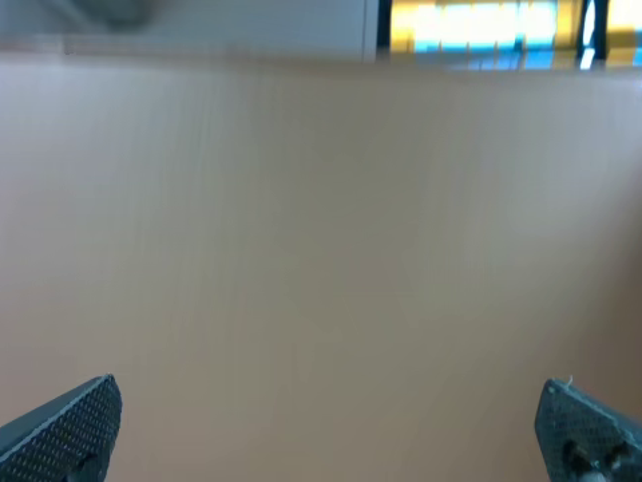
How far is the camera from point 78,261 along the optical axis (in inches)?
27.67

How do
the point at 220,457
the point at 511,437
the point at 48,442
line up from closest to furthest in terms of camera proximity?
the point at 48,442, the point at 511,437, the point at 220,457

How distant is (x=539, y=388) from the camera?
61.4 cm

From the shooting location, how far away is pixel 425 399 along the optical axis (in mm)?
629

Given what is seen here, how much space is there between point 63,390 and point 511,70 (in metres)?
0.857

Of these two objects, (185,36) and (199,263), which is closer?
(199,263)

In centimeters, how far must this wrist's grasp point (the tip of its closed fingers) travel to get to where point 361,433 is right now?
59.7

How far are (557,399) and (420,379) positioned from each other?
1.906ft

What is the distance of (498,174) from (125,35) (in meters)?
0.853

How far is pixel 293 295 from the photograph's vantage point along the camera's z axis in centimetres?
66.2

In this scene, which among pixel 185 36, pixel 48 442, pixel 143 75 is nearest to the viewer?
pixel 48 442

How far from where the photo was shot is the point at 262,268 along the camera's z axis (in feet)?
2.200

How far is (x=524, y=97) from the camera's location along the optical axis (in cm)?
64.9

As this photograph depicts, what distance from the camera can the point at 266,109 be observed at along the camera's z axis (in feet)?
2.264

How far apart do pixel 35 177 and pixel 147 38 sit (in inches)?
16.74

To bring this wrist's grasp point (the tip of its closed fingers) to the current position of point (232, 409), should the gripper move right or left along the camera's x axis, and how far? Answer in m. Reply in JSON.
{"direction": "left", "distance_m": 0.136}

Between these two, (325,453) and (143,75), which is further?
(143,75)

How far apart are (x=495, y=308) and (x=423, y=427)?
7.98 inches

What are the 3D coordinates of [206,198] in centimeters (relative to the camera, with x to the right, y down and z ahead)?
(-18.0, -6.7, 68.9)

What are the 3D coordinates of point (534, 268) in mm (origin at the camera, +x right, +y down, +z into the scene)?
(314, 40, 629)

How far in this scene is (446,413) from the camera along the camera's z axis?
0.625m

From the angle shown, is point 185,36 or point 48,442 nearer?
point 48,442

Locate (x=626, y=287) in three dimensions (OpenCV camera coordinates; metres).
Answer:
(0.441, 0.066, 0.612)

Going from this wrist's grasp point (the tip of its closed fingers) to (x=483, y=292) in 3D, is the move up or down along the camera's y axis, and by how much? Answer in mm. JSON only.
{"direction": "down", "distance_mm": 41}

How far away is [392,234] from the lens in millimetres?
654

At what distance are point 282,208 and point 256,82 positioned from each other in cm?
20.9

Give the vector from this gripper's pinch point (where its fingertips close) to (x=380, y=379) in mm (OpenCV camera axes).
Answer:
(87, 170, 544)
